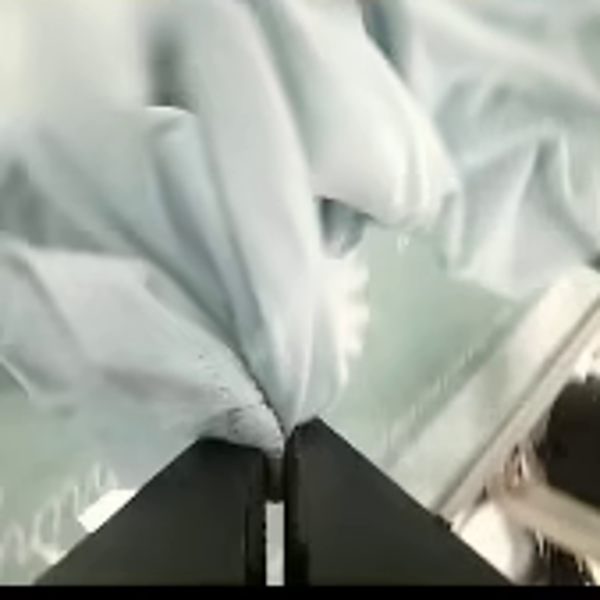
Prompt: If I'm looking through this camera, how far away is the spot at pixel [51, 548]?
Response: I'd estimate 364mm.

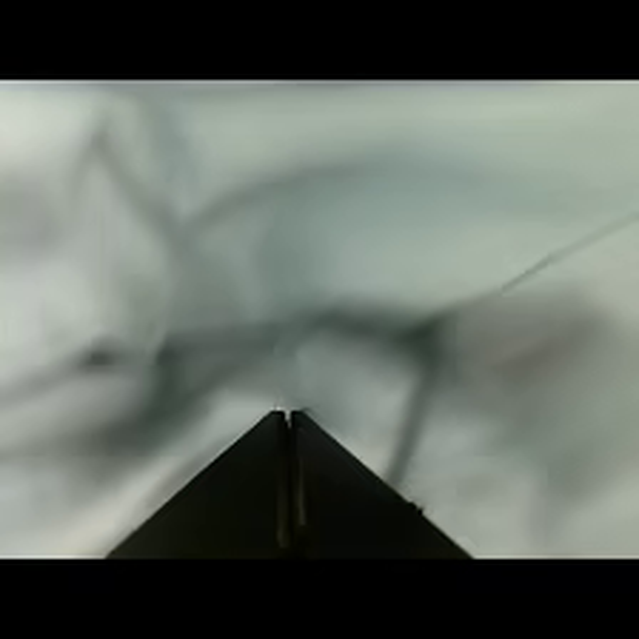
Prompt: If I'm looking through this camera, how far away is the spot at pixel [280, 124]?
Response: I'd estimate 230mm.

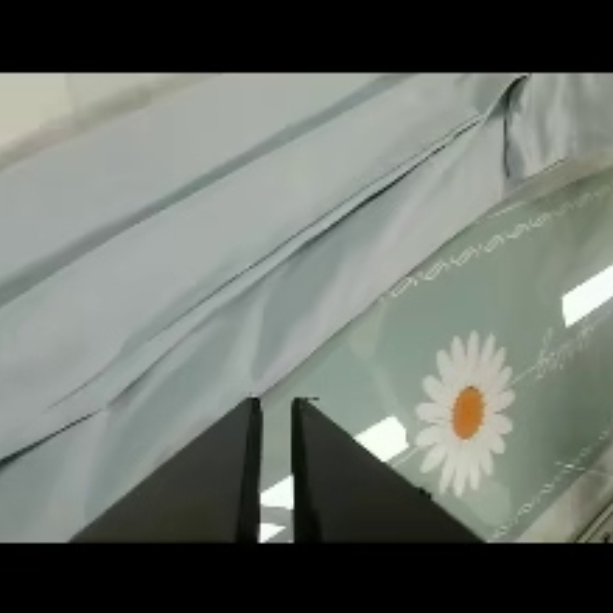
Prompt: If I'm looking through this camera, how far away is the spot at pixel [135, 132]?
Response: I'd estimate 306mm.

